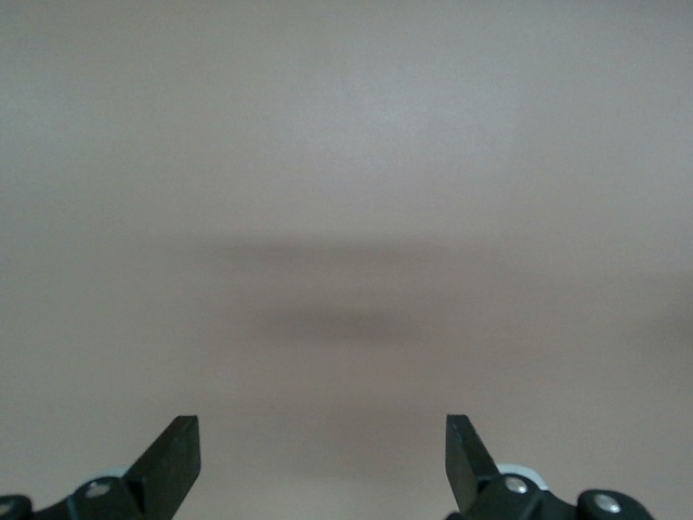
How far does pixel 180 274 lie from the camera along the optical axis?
51.6cm

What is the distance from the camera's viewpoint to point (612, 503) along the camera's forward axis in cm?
9.3

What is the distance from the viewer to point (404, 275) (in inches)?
20.08

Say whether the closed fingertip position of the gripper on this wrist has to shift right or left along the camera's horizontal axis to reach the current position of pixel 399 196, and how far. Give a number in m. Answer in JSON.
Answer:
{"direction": "right", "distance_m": 0.068}

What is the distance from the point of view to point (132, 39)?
46.3 cm

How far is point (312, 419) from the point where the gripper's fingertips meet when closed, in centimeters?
41.5

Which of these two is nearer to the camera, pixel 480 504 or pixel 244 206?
pixel 480 504

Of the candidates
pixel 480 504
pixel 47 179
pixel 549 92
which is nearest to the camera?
pixel 480 504

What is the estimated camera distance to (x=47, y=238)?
51.1 centimetres

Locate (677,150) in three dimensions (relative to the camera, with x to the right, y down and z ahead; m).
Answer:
(0.373, -0.131, 0.474)

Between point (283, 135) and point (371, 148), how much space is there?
10.3 cm

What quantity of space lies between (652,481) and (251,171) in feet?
2.165

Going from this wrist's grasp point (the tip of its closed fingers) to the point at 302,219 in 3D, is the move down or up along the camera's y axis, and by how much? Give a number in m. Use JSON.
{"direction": "up", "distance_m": 0.116}

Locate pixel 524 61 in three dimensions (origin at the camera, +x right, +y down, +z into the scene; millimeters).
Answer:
(193, -224, 459)

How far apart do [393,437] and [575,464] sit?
24.7cm

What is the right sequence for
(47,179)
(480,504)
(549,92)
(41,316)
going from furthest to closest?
(41,316)
(47,179)
(549,92)
(480,504)

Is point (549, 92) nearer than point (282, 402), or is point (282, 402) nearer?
point (549, 92)

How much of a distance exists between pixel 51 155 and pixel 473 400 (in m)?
0.598

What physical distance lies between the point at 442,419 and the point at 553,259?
24.7 centimetres

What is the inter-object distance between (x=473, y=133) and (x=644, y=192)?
0.213 m

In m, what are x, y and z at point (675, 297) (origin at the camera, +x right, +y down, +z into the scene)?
(0.398, 0.040, 0.508)

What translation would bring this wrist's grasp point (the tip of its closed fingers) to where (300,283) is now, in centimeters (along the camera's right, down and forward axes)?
(-5.0, -4.0, 35.1)

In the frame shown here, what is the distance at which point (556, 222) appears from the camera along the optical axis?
494mm

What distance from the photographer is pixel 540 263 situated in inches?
19.83

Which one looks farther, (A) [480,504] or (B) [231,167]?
(B) [231,167]

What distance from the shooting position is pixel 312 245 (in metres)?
0.505

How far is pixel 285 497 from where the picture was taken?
1.893ft
